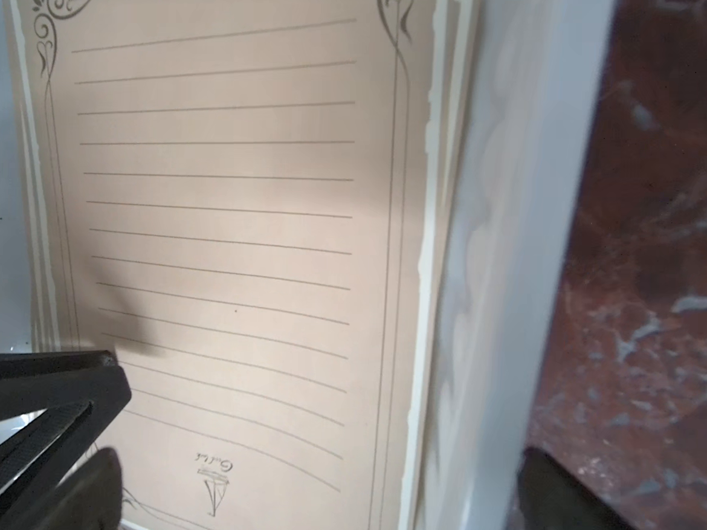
<question>how far left-right is the paper at column 231, row 55 relative to the hand
Use m. Count right as positive.</question>
<answer>-0.033</answer>
<question>Project the fingertip-to-paper at column 231, row 55 vector onto the approach axis: how long is it in m?</question>
<answer>0.097</answer>
<question>in gripper frame, up/down to the paper at column 231, row 55 in m? Positive means down.</question>
<answer>-0.075</answer>
